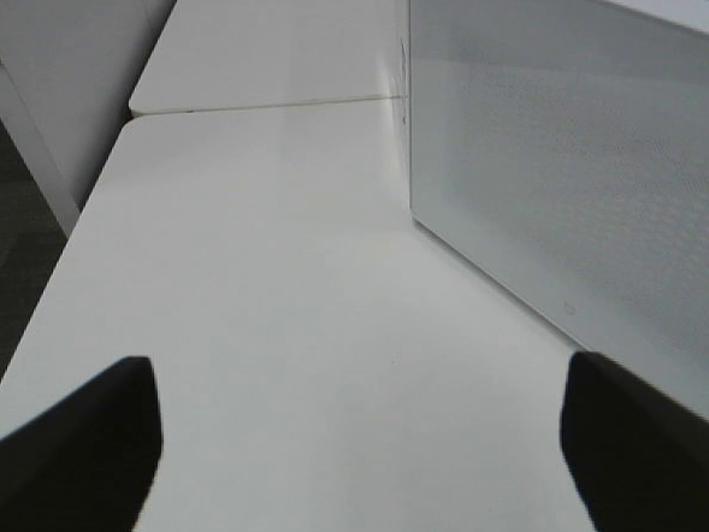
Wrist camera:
[request] What is the distance between the camera and the spot at pixel (x=438, y=187)? Report lengths in millimeters.
[reply] 467 millimeters
[request] What is the distance between the camera and the spot at pixel (x=205, y=472)? Report lengths in millimeters.
[reply] 393 millimeters
[request] What is the distance between the camera and the spot at pixel (x=82, y=445)? Report lengths in millimeters.
[reply] 91 millimeters
[request] What is the distance between the camera and the spot at pixel (x=438, y=512)? Report lengths in millimeters.
[reply] 360 millimeters
[request] What is the distance between the camera and the spot at pixel (x=438, y=190)? Report lengths in millimeters.
[reply] 470 millimeters
